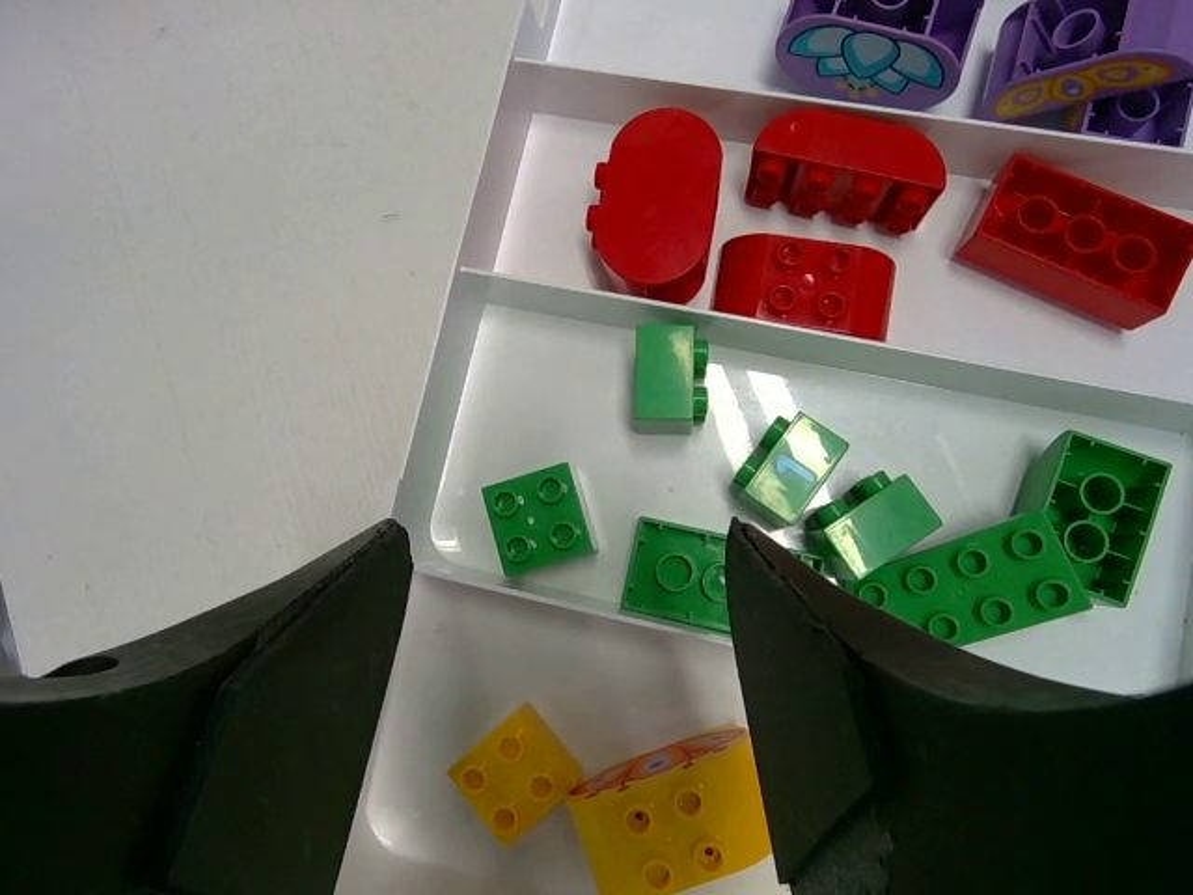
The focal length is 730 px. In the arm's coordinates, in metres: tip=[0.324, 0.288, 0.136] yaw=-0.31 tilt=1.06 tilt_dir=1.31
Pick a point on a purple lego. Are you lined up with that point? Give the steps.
Purple lego: at (871, 51)
Where the gripper would land if it went straight down: (610, 557)
Error right in the image ≈ 0.091 m
Error up in the image ≈ 0.168 m
Image right, in the arm's axes = (cos(yaw), sin(yaw)) = (cos(-0.31), sin(-0.31)) = (0.952, -0.305)
Image up, in the arm's axes = (-sin(yaw), cos(yaw)) = (0.305, 0.952)
Move = error right * image right + error up * image up = 0.091 * (0.952, -0.305) + 0.168 * (0.305, 0.952) = (0.138, 0.132) m
Target = tip + move = (0.324, 0.288) + (0.138, 0.132) = (0.462, 0.420) m
Length of the move = sqrt(0.138^2 + 0.132^2) = 0.191 m
Lined up (within 0.02 m)? 0.191 >= 0.02, so no
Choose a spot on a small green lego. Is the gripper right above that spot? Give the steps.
Small green lego: at (776, 483)
Where the gripper would land if it went straight down: (610, 557)
Error right in the image ≈ 0.055 m
Error up in the image ≈ 0.022 m
Image right, in the arm's axes = (cos(yaw), sin(yaw)) = (cos(-0.31), sin(-0.31)) = (0.952, -0.305)
Image up, in the arm's axes = (-sin(yaw), cos(yaw)) = (0.305, 0.952)
Move = error right * image right + error up * image up = 0.055 * (0.952, -0.305) + 0.022 * (0.305, 0.952) = (0.059, 0.004) m
Target = tip + move = (0.324, 0.288) + (0.059, 0.004) = (0.383, 0.292) m
Length of the move = sqrt(0.059^2 + 0.004^2) = 0.059 m
Lined up (within 0.02 m)? 0.059 >= 0.02, so no
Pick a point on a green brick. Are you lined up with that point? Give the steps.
Green brick: at (1100, 489)
Where the gripper would land if it went straight down: (610, 557)
Error right in the image ≈ 0.160 m
Error up in the image ≈ 0.022 m
Image right, in the arm's axes = (cos(yaw), sin(yaw)) = (cos(-0.31), sin(-0.31)) = (0.952, -0.305)
Image up, in the arm's axes = (-sin(yaw), cos(yaw)) = (0.305, 0.952)
Move = error right * image right + error up * image up = 0.160 * (0.952, -0.305) + 0.022 * (0.305, 0.952) = (0.159, -0.028) m
Target = tip + move = (0.324, 0.288) + (0.159, -0.028) = (0.483, 0.260) m
Length of the move = sqrt(0.159^2 + (-0.028)^2) = 0.161 m
Lined up (within 0.02 m)? 0.161 >= 0.02, so no
